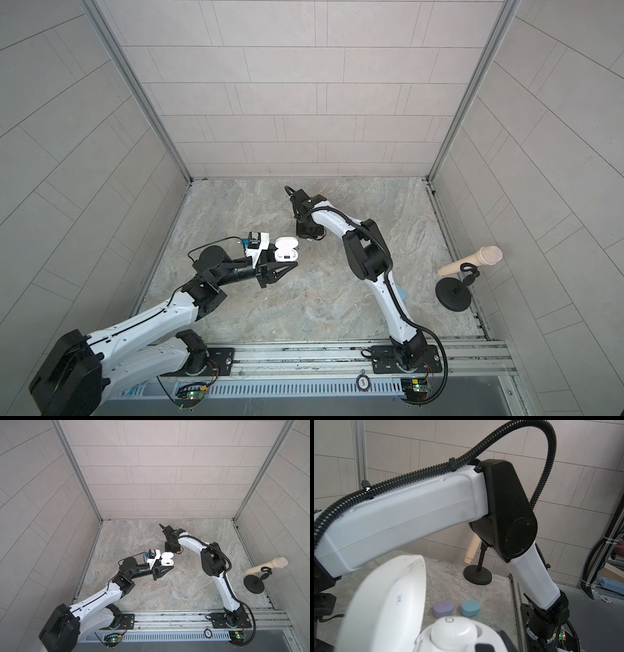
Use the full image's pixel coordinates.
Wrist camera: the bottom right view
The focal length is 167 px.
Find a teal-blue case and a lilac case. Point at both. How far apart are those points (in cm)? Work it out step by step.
Teal-blue case: at (470, 607), depth ≈ 48.5 cm
Lilac case: at (443, 608), depth ≈ 46.4 cm
Gap in the image plane ≈ 7.5 cm
Depth gap = 48.5 − 46.4 = 2.1 cm
Distance = √(gap in the image plane² + depth gap²) = √(7.5² + 2.1²) = 7.8 cm
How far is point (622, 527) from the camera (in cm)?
58.9
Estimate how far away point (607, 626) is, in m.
0.532
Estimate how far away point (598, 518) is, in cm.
62.8
